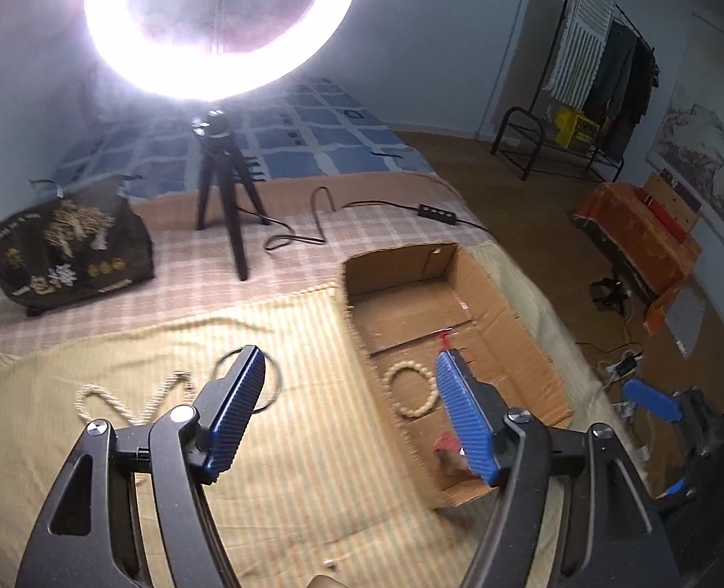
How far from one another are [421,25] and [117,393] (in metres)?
1.918

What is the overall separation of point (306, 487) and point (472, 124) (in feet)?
7.338

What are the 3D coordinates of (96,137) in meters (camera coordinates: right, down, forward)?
(-0.826, -0.471, 0.609)

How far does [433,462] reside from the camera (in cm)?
25.9

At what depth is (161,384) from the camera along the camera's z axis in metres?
0.258

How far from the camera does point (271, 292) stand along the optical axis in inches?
14.27

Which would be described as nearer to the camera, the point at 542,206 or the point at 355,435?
the point at 355,435

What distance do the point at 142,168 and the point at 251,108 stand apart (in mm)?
459

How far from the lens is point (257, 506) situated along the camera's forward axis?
210mm

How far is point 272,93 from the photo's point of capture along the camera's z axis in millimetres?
941

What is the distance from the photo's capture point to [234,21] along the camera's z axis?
0.605 feet

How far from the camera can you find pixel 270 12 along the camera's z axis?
0.189m

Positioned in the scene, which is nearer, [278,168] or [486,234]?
[486,234]

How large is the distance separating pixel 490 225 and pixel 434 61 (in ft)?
3.519

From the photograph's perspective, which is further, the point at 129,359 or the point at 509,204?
the point at 509,204

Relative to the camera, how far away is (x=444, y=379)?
4.30 inches

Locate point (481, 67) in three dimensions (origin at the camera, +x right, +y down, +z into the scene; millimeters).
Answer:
(784, -1410, 1483)
